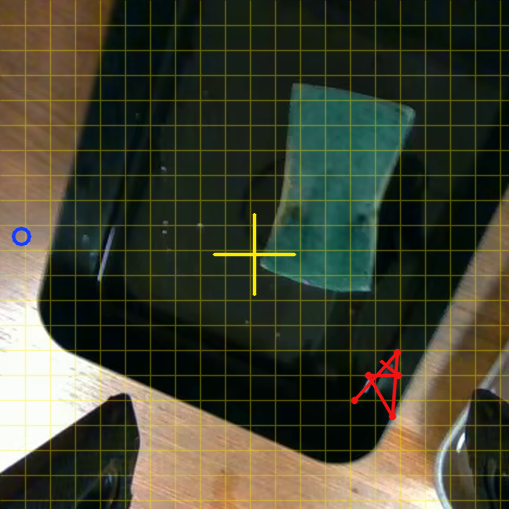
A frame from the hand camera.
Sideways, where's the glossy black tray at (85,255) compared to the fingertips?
4.8 inches left

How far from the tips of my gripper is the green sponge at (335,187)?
around 5.3 inches

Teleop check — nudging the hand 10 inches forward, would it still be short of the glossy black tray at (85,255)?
no

